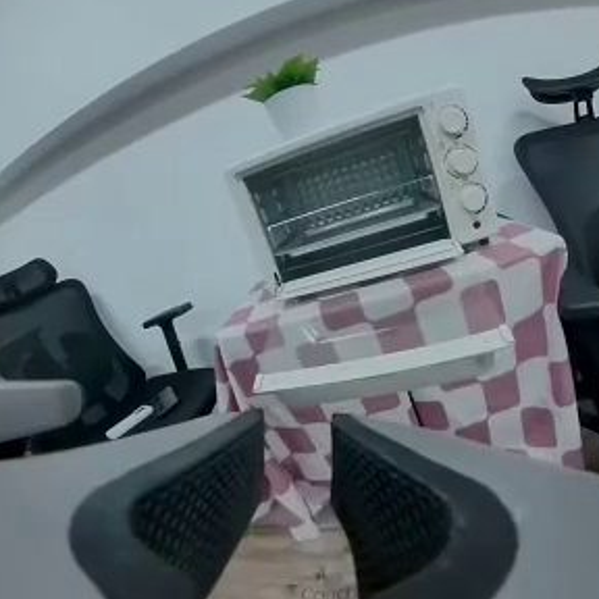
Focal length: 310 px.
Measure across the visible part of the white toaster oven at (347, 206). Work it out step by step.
True size: about 40.1 cm
Endpoints: (250, 239), (479, 163)
Size in pixels = sqrt((479 - 250)^2 + (239 - 163)^2) = 241 px
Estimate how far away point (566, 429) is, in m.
0.395
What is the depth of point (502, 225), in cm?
55.0
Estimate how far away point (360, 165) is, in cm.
70.5
